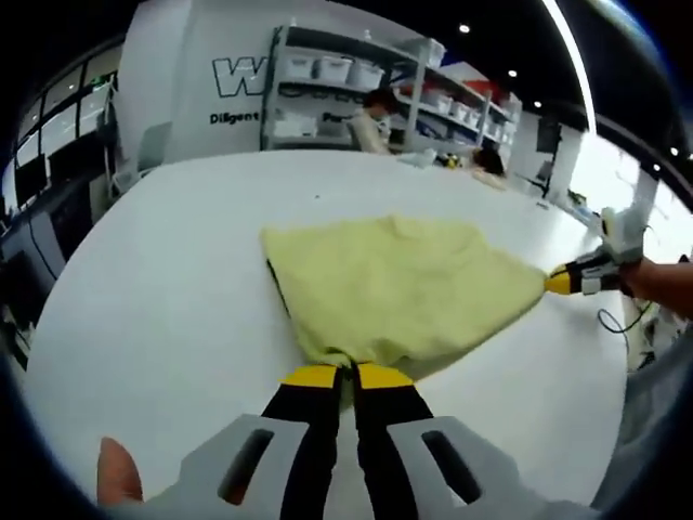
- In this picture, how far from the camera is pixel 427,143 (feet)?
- The z-distance from the camera to pixel 427,143 is 4.1 ft.
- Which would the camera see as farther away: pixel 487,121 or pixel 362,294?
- Checking pixel 487,121 against pixel 362,294, the farther from the camera turns out to be pixel 487,121.
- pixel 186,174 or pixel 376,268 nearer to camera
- Weighing pixel 186,174 against pixel 376,268 for camera distance, the nearer is pixel 376,268.
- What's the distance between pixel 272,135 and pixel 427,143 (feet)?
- The segment joining pixel 272,135 and pixel 427,143 has a length of 4.0 ft.
